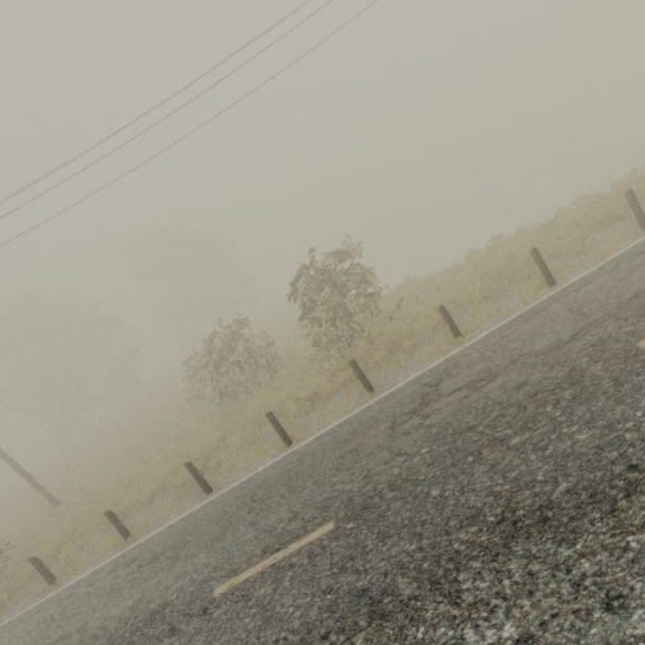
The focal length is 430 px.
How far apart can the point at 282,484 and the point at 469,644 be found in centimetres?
548

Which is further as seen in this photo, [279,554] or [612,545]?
[279,554]

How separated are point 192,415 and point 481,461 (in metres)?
16.9

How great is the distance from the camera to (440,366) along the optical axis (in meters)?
9.47

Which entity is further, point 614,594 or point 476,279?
point 476,279

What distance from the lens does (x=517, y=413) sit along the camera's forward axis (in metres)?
6.25

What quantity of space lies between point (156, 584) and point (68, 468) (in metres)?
27.1

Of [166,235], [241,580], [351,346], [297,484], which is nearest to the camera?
[241,580]

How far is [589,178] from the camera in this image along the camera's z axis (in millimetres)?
18324

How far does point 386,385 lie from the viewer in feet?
35.6

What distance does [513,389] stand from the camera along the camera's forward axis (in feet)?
22.5

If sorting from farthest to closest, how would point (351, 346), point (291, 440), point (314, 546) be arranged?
point (351, 346) > point (291, 440) > point (314, 546)

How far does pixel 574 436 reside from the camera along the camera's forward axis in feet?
17.1

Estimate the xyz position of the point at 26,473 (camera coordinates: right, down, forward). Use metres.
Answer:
(-13.10, 6.61, 20.46)

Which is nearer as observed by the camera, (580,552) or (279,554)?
(580,552)
